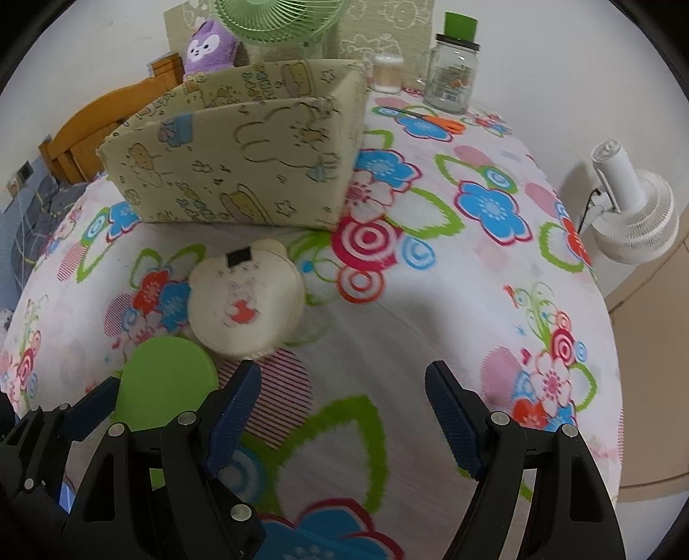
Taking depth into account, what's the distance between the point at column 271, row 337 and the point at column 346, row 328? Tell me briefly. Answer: Best guess: 42 mm.
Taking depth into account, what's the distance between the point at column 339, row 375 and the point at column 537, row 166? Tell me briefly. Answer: Best guess: 384 mm.
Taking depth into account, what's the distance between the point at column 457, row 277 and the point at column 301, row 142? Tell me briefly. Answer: Best guess: 128 mm.
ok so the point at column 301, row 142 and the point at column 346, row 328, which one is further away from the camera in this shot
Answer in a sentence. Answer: The point at column 346, row 328 is the more distant one.
